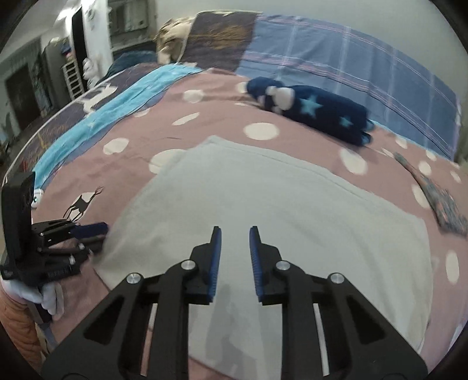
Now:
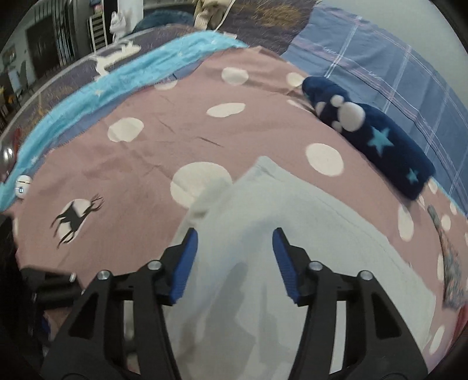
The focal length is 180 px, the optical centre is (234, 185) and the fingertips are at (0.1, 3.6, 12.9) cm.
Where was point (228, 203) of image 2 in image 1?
[184, 162]
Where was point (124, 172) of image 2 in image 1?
[117, 168]
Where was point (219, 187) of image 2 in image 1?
[177, 156]
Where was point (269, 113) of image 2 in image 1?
[217, 113]
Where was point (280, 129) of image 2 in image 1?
[225, 121]
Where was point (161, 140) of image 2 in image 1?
[141, 146]
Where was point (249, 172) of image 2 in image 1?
[200, 144]
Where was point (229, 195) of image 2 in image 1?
[184, 157]
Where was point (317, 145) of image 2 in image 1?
[255, 124]
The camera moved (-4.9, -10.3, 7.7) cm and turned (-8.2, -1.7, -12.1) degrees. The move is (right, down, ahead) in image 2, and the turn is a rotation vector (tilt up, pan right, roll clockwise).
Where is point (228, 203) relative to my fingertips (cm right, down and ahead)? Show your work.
Same point in image 1: (184, 162)
Lens distortion: small
With the camera's turn undone = (184, 162) rotated by (8.2, 1.7, 12.1) degrees = (197, 126)
Shift in y = 126 - 203 = -77 px
Pixels from centre = 126 - 185 = -59 px
Depth = (focal length * move down - pixels from centre * move ahead) / shift = (180 * (-10.3) - (-59) * 7.7) / (-77) = (-1854 - (-454.3)) / (-77) = -1399.7 / (-77) = 18.2 cm
Right of the camera = (x - centre x) * depth / focal length = (228 - 234) * 18.2 / 180 = -0.6 cm
Down from the camera = (y - centre y) * depth / focal length = (203 - 185) * 18.2 / 180 = 1.8 cm
Offset = (right, down, depth) - fingertips = (-0.6, 1.8, 18.2) - (0.1, 3.6, 12.9) = (-0.7, -1.8, 5.3) cm
Is that point where the fingertips would close? no
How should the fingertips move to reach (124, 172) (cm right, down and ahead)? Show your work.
Same point in image 1: (117, 168)
Lens distortion: too large to triangulate
Estimated depth ≈ 21.1 cm
Right of the camera ≈ -15.0 cm
Down from the camera ≈ -1.7 cm
Offset = (right, down, depth) - fingertips = (-15.0, -1.7, 21.1) - (0.1, 3.6, 12.9) = (-15.1, -5.3, 8.2) cm
Is that point where the fingertips would close? no
